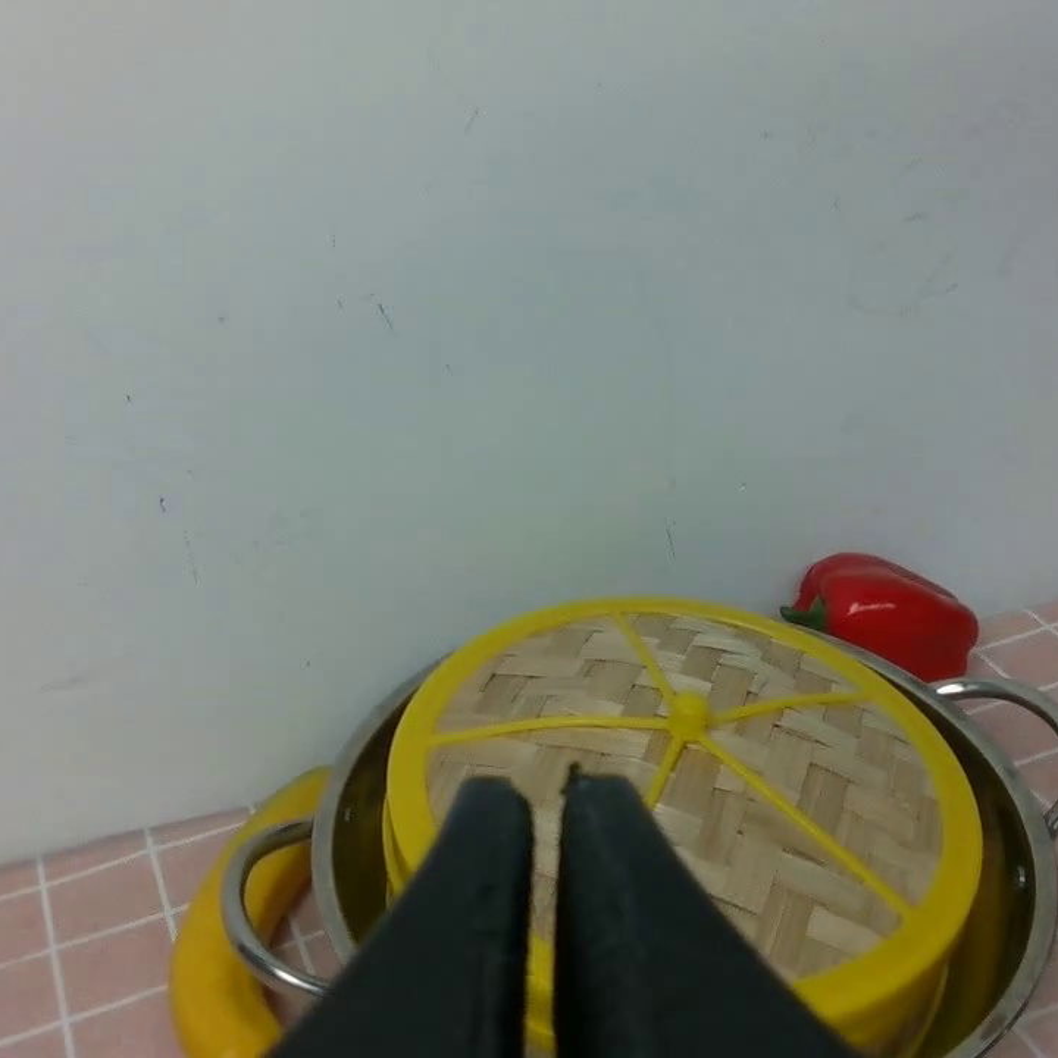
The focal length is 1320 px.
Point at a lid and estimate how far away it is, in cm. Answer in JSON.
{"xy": [788, 766], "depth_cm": 47.8}
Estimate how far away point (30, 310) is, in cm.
45.7
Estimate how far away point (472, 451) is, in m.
0.557
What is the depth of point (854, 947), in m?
0.419
